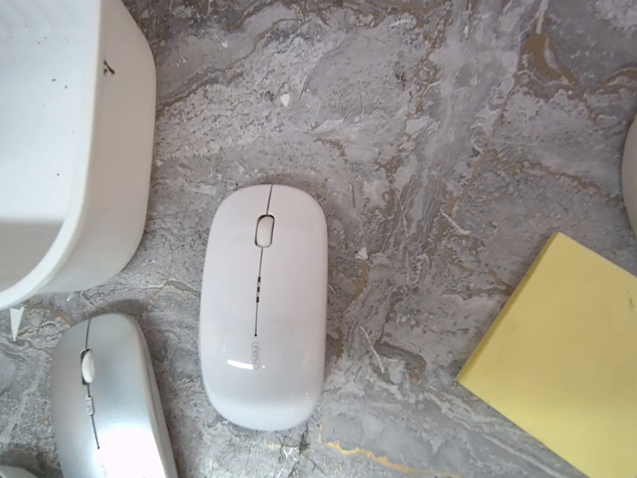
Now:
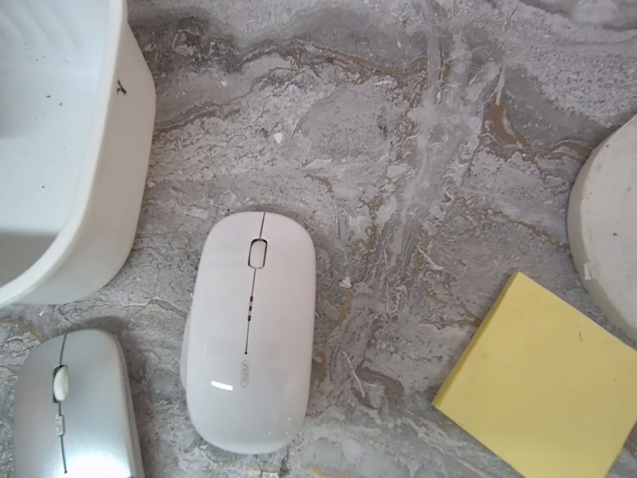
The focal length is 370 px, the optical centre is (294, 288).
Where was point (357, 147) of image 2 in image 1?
[372, 102]
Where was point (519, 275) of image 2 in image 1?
[559, 236]
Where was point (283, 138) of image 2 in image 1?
[290, 100]
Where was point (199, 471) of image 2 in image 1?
[222, 444]
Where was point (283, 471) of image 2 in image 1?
[303, 445]
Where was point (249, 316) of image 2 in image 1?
[257, 297]
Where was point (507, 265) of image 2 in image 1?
[545, 225]
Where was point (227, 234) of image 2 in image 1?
[233, 211]
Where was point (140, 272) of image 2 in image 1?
[155, 254]
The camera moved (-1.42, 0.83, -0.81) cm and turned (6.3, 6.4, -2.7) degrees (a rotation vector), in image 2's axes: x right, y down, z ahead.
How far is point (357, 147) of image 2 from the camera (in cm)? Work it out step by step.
In image 1: (372, 102)
Lens distortion: small, but non-square pixels can throw off triangulation
Depth ≈ 20.7 cm
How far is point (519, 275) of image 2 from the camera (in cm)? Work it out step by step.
In image 1: (559, 236)
Lens distortion: small
With the camera's turn undone = (559, 236) rotated by (-6.3, -6.4, 2.7) degrees = (500, 290)
Parallax in x = 500 - 519 = -19 px
Pixels from centre = 500 - 294 = 206 px
Depth = (focal length * move right - pixels from centre * move ahead) / parallax = (370 * (-1.42) - 206 * (-0.81)) / (-19) = (-525.4 - (-166.86)) / (-19) = -358.54 / (-19) = 18.9 cm
